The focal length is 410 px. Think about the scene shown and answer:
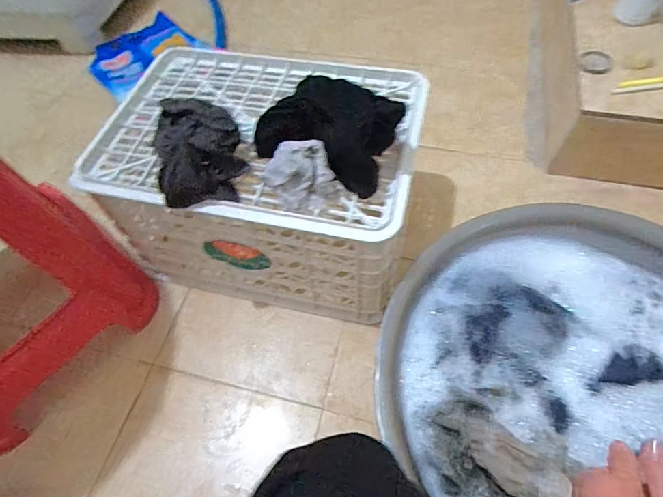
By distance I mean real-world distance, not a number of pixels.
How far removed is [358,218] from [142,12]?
120.0cm

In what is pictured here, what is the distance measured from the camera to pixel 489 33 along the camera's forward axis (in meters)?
1.180

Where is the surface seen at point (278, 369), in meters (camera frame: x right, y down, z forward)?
(-0.090, 0.204, 0.693)

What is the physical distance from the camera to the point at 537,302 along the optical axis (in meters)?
0.586

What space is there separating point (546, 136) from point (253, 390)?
84.8 cm

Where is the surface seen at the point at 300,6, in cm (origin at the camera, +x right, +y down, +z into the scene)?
(-9.8, -77.2, 131.2)

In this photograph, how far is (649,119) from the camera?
27.33 inches

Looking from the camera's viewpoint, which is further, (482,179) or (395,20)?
(395,20)

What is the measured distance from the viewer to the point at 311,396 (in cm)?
66.8

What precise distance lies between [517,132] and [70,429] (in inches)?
42.19

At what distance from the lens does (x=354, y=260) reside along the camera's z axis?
1.915 feet

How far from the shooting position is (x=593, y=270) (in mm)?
634

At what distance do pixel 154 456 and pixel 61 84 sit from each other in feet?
3.158

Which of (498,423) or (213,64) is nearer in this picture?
(498,423)

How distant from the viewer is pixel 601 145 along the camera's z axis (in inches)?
31.69

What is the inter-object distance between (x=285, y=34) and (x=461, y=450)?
1155mm

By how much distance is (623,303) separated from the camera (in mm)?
614

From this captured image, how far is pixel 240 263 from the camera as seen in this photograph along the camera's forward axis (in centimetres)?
66.7

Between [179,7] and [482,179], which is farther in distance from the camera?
[179,7]

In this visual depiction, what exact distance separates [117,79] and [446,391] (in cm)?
113.0

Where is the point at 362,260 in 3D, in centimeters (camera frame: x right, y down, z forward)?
(4.3, 1.7, 56.6)

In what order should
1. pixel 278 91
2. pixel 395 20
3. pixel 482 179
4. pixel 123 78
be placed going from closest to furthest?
pixel 278 91, pixel 482 179, pixel 123 78, pixel 395 20

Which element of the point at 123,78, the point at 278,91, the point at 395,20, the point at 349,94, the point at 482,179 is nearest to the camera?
the point at 349,94
